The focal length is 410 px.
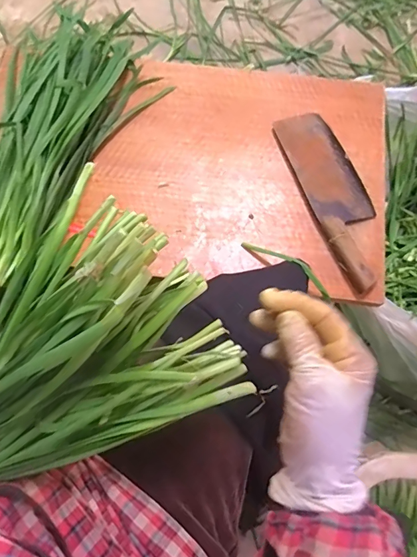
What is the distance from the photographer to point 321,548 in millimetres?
242

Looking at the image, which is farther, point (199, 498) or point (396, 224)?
point (396, 224)

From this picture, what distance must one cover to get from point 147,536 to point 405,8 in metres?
1.29

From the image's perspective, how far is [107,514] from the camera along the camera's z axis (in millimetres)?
350

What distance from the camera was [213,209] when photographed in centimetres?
59.0

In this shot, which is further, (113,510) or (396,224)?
(396,224)

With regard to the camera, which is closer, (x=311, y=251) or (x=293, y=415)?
(x=293, y=415)

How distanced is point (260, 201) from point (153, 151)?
0.18 metres

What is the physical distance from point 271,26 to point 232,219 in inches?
29.08

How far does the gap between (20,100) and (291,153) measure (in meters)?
0.40

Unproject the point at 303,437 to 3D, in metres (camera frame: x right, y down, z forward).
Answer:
(0.059, 0.099, 0.258)

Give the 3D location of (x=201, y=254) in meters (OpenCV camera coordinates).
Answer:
(-0.010, -0.033, 0.569)

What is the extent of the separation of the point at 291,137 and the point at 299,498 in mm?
501

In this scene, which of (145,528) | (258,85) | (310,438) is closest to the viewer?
(310,438)

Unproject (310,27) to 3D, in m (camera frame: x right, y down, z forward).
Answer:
(0.260, -0.640, 1.058)

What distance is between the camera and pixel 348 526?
0.24 meters

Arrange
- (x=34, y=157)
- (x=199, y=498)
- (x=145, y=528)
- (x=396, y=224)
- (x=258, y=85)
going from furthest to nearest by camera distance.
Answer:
1. (x=396, y=224)
2. (x=258, y=85)
3. (x=34, y=157)
4. (x=199, y=498)
5. (x=145, y=528)

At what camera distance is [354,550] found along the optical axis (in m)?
0.24

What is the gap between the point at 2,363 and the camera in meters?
0.29

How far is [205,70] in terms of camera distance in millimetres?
652

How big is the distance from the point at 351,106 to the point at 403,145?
8.64 inches

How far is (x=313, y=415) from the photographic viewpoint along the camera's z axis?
0.838 feet

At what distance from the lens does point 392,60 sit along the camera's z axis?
1.02 m
